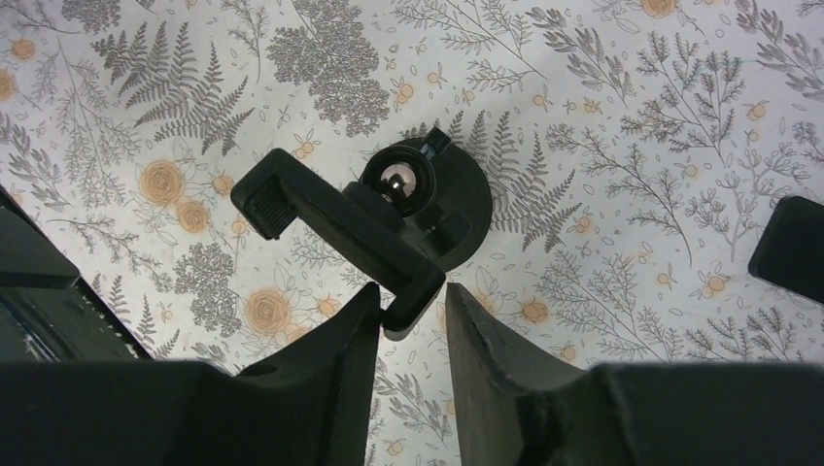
Left or right: which way must the jaws travel to line up with the phone?
Going by the photo, right.

tcp to the phone along the approach axis, how far
Around 117 millimeters forward.

